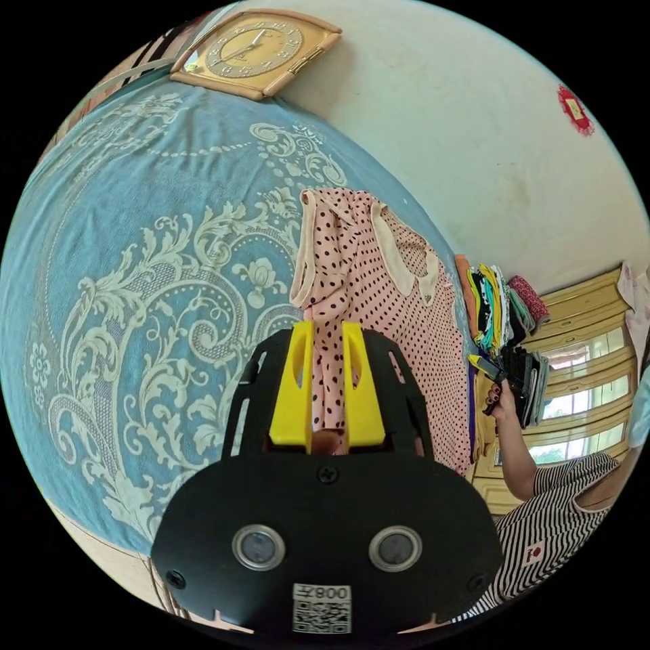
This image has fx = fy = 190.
Prompt: What depth would a depth sensor at the camera report for point (436, 288)?
Response: 473 mm

Prompt: Point (308, 258) and point (460, 458): which of them is farther from the lens?
Response: Point (460, 458)

Prompt: What's the camera depth reading for point (459, 318)?
Response: 618 mm

Prompt: Need to know if point (374, 296) is further from the camera than point (237, 369). True or false?
Response: True

Prompt: Looking at this photo, what's the depth of point (280, 166)?
Response: 238 mm

